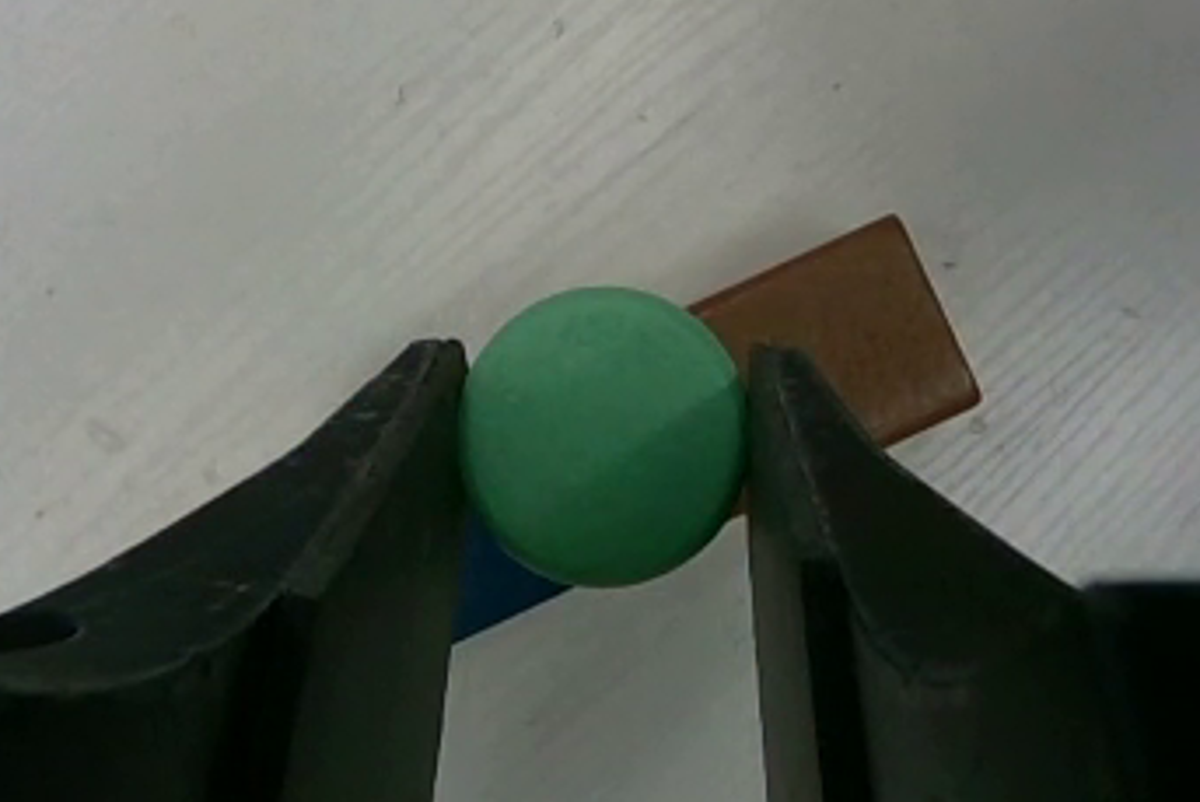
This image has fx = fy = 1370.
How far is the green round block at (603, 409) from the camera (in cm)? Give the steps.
Actual span ≈ 2.9 cm
Edges: (603, 288), (603, 586)
Span in the image = 586 - 288 = 298 px
Distance = focal length · actual span / span in the image = 1370 · 2.9 / 298 = 13.3 cm
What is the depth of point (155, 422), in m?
0.238
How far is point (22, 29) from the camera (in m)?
0.246
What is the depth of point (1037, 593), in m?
0.079
